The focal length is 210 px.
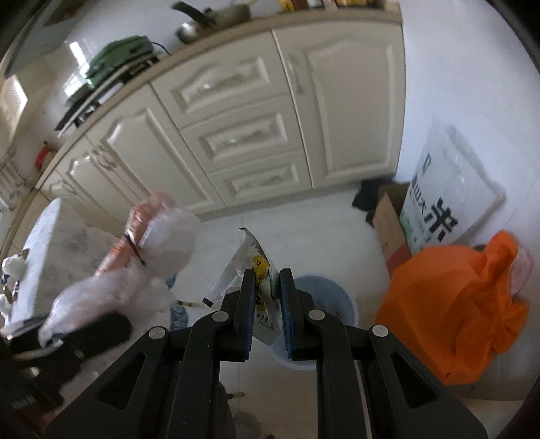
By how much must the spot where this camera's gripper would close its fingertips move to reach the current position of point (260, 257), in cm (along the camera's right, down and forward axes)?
(-0.4, -1.4, 0.1)

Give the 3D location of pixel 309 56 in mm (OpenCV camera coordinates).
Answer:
(128, -474, 450)

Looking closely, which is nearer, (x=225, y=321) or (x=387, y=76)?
(x=225, y=321)

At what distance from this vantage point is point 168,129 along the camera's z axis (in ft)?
2.084

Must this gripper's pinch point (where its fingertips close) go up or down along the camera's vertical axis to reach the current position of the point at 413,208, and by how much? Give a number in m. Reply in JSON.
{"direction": "up", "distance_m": 0.074}

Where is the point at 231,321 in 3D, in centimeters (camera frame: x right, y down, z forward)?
(-1.4, 4.1, 7.8)

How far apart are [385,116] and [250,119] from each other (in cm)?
48.4

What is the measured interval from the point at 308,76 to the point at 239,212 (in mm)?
724

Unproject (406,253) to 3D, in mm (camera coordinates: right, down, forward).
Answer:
(436, 97, 533)

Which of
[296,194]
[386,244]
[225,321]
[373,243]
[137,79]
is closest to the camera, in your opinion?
[225,321]

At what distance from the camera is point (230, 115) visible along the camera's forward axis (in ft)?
2.024

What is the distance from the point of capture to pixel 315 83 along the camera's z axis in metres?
0.523

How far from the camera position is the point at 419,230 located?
460 mm

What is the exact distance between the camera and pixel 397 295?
330 millimetres

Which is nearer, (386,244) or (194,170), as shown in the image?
(386,244)

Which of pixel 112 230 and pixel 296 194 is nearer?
pixel 296 194

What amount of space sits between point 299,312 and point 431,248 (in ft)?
1.382

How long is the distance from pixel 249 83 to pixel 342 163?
47.8 cm

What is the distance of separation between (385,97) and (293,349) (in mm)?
772

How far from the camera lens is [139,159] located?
726mm

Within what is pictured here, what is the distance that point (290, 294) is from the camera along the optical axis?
95mm

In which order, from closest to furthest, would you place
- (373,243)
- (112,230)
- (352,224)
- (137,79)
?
1. (137,79)
2. (373,243)
3. (352,224)
4. (112,230)

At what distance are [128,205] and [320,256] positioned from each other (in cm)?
99.7

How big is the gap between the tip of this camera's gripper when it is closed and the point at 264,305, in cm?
1.8

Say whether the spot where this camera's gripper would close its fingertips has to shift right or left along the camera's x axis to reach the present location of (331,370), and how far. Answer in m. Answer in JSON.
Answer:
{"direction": "right", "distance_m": 0.019}

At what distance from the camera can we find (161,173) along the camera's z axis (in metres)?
0.801

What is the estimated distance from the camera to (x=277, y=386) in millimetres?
553
